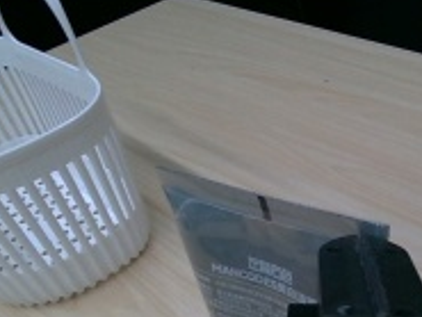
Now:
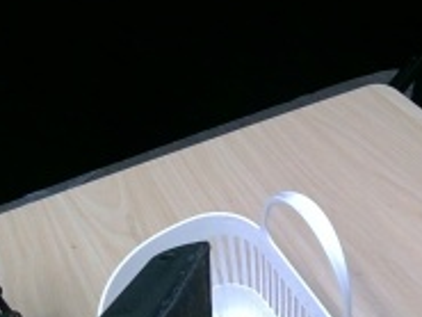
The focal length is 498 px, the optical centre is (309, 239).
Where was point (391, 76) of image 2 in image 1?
hidden
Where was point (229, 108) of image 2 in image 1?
hidden
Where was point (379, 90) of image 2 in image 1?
[179, 0]
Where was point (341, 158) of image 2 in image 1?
[142, 50]
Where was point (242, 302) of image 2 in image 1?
hidden
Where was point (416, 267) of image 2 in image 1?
[221, 101]
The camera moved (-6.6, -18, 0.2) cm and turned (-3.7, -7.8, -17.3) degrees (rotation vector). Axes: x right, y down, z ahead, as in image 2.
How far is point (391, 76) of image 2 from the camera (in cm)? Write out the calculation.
Same point in image 1: hidden, so can't triangulate
Depth ≈ 149.5 cm
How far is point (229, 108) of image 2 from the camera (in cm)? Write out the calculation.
Same point in image 1: hidden, so can't triangulate
Depth ≈ 126.3 cm
